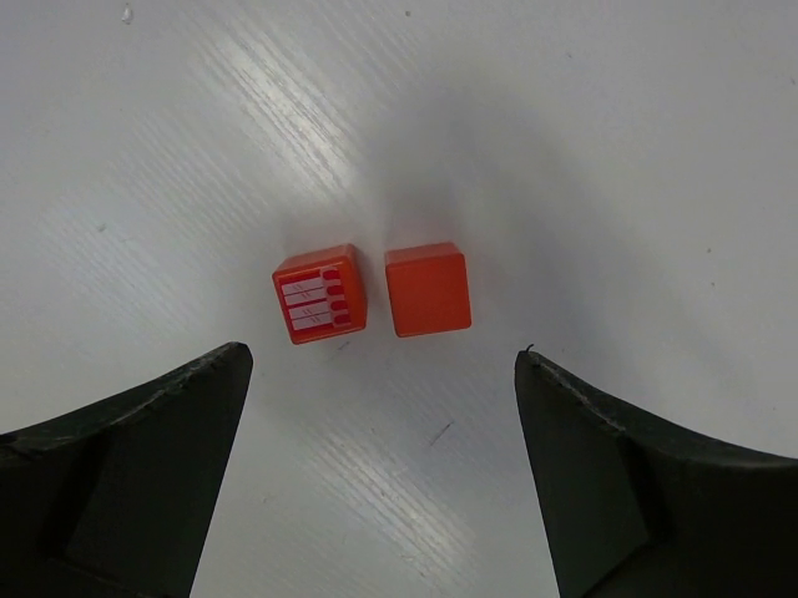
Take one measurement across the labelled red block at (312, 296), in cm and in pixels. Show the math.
Physical span ≈ 3.1 cm
Endpoints: (281, 304), (362, 284)
Apparent span = √((362 − 281)² + (304 − 284)²) = 83 px
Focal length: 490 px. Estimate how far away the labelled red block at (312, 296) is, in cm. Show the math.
Depth = focal length × physical span / apparent span = 490 × 3.1 / 83 = 18.3 cm
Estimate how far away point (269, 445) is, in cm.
23.3
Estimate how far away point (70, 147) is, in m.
0.193
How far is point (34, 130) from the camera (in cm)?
19.1
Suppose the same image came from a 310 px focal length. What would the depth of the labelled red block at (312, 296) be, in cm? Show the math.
Depth = focal length × physical span / apparent span = 310 × 3.1 / 83 = 11.6 cm
